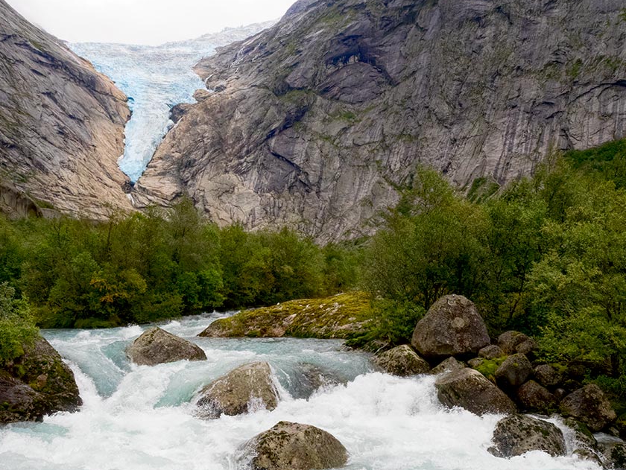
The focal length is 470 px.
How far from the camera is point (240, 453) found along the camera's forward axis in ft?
50.7

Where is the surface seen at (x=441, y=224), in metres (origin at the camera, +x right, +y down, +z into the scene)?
(8.28, -0.66, 29.83)

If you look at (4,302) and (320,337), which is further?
(320,337)

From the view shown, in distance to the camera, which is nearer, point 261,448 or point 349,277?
point 261,448

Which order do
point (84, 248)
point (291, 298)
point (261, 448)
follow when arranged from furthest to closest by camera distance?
point (291, 298)
point (84, 248)
point (261, 448)

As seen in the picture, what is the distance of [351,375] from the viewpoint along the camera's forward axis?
80.7 feet

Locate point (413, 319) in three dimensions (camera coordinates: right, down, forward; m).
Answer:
(6.38, 5.32, 29.24)

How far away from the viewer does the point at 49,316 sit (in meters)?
40.8

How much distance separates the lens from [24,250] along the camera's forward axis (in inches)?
2152

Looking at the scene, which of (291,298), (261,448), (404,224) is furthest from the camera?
(291,298)

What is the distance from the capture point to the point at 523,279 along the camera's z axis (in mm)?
28801

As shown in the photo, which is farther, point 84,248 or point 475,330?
point 84,248

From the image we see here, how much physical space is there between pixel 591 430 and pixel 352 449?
9707 millimetres

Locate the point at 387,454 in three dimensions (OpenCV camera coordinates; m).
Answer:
(2.69, 7.87, 16.60)

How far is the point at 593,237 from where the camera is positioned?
21.9 metres

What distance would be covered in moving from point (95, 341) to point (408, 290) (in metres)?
21.6

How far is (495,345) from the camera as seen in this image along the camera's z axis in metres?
24.1

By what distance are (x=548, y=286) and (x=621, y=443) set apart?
7.80 meters

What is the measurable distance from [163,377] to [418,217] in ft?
64.9

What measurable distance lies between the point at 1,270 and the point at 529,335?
178ft

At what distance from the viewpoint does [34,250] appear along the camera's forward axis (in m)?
49.3

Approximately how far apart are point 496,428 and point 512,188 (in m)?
23.8

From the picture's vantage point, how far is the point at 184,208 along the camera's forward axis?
54.2 meters
